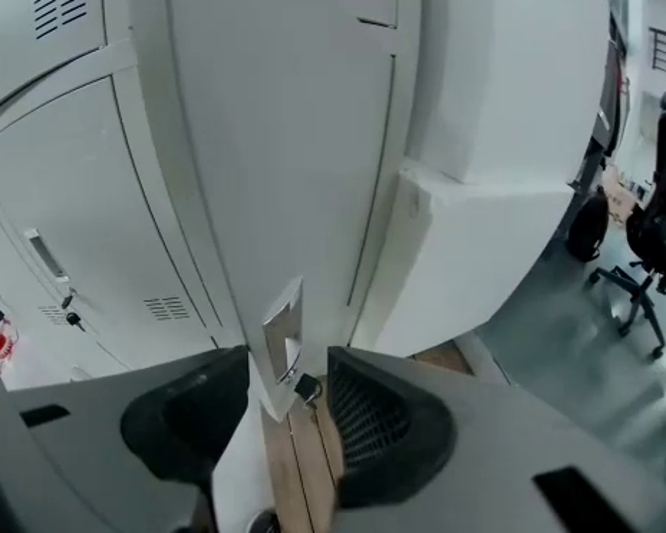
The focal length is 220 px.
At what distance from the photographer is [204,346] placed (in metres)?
0.422

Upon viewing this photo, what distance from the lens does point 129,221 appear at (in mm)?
195

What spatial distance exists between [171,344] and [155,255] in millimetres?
258

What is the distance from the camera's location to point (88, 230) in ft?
0.565

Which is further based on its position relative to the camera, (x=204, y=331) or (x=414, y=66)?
(x=204, y=331)

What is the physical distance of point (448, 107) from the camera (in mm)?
249

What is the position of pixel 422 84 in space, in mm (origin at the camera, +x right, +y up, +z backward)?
(135, 239, -232)

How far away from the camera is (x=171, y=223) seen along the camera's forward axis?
0.221m

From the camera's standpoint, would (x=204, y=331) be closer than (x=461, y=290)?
Yes

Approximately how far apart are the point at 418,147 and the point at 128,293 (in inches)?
20.50

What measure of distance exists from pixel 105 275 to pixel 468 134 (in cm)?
59.2

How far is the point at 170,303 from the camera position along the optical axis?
1.005 feet

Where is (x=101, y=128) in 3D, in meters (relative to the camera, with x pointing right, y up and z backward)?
(-0.239, 0.142, -0.116)

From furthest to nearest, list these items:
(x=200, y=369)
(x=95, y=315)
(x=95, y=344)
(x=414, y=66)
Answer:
1. (x=95, y=344)
2. (x=95, y=315)
3. (x=414, y=66)
4. (x=200, y=369)

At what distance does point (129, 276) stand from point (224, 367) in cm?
31.1

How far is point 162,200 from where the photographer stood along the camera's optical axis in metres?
0.199

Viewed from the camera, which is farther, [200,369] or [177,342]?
[177,342]

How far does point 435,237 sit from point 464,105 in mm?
193

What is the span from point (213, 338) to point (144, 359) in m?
0.231

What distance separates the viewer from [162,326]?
1.109ft

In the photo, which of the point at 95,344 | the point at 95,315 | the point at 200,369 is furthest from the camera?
the point at 95,344

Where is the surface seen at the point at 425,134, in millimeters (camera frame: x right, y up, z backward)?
(143, 186, -279)

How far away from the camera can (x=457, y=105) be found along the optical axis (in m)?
0.244
